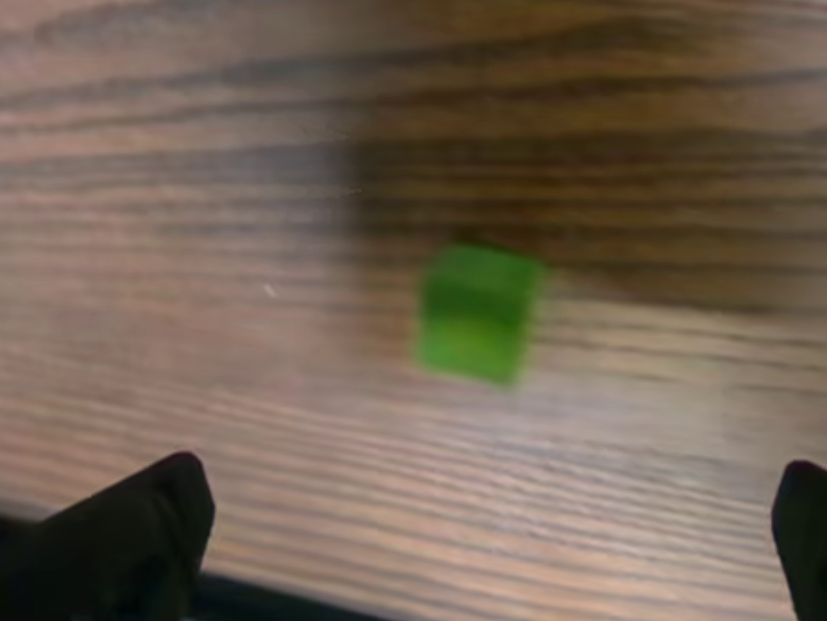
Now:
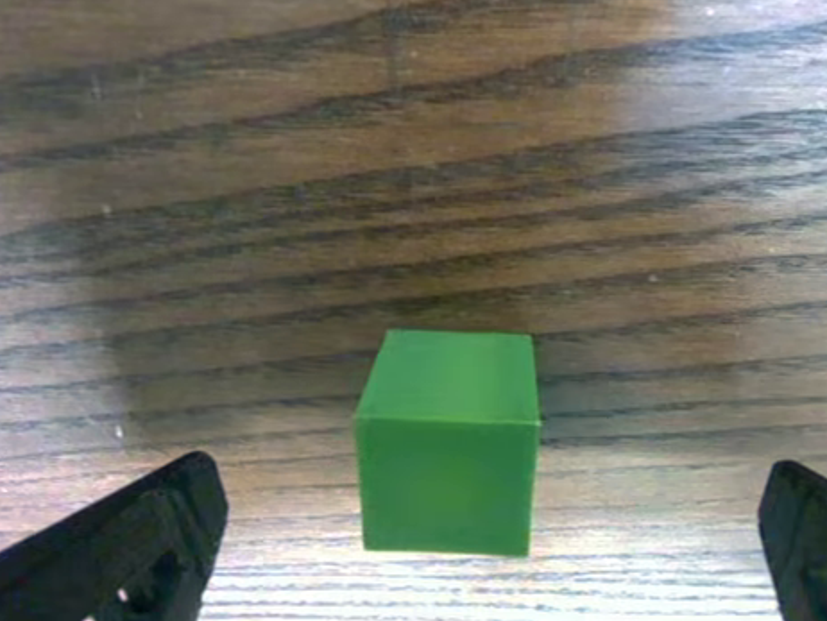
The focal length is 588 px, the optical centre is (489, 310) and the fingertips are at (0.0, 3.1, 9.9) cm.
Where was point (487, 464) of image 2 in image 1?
[493, 316]
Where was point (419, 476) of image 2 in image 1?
[453, 320]
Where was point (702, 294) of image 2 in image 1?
[659, 248]
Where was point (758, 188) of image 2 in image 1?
[703, 178]
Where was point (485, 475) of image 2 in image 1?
[491, 322]
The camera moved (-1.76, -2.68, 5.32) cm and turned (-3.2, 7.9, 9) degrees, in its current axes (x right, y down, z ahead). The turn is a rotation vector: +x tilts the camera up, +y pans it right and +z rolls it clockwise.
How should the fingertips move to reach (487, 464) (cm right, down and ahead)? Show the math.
Same point in image 1: (493, 316)
Lens distortion: small
Without the rotation = (493, 316) rotated by (3.2, -7.9, -9) degrees = (410, 289)
Disparity in y = 289 - 464 = -175 px
Pixels from centre = 289 - 310 = -21 px
Depth = (focal length * move down - pixels from centre * move ahead) / disparity = (588 * (-2.68) - (-21) * 5.32) / (-175) = (-1575.84 - (-111.72)) / (-175) = -1464.12 / (-175) = 8.4 cm
Right of the camera = (x - centre x) * depth / focal length = (487 - 489) * 8.4 / 588 = 0.0 cm
Down from the camera = (y - centre y) * depth / focal length = (464 - 310) * 8.4 / 588 = 2.2 cm
Offset = (right, down, depth) - fingertips = (0.0, 2.2, 8.4) - (0.0, 3.1, 9.9) = (0.0, -0.9, -1.5) cm
Between the fingers? maybe
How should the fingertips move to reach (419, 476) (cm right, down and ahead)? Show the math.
Same point in image 1: (453, 320)
Lens distortion: small
Without the rotation = (453, 320) rotated by (3.2, -7.9, -9) degrees = (370, 299)
Disparity in y = 299 - 476 = -177 px
Pixels from centre = 299 - 310 = -11 px
Depth = (focal length * move down - pixels from centre * move ahead) / disparity = (588 * (-2.68) - (-11) * 5.32) / (-177) = (-1575.84 - (-58.52)) / (-177) = -1517.32 / (-177) = 8.6 cm
Right of the camera = (x - centre x) * depth / focal length = (419 - 489) * 8.6 / 588 = -1.0 cm
Down from the camera = (y - centre y) * depth / focal length = (476 - 310) * 8.6 / 588 = 2.4 cm
Offset = (right, down, depth) - fingertips = (-1.0, 2.4, 8.6) - (0.0, 3.1, 9.9) = (-1.0, -0.7, -1.3) cm
Between the fingers? maybe
